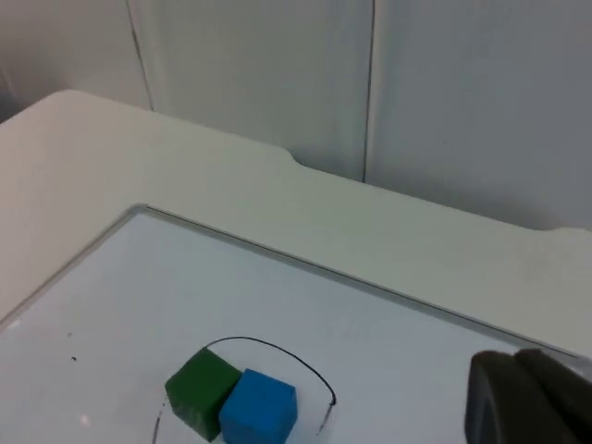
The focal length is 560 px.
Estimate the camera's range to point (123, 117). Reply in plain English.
The distance between the lens and point (123, 117) is 92.5 cm.
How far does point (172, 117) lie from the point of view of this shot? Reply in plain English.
The depth at point (172, 117) is 92.4 cm.
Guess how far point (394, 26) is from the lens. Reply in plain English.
The picture puts point (394, 26) at a depth of 65.4 cm.
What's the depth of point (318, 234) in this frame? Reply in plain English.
The camera sees point (318, 234) at a depth of 71.4 cm.
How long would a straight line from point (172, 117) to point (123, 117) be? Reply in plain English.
The distance from point (172, 117) to point (123, 117) is 8.0 cm.
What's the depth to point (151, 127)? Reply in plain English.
The range from the camera to point (151, 127) is 90.5 cm.
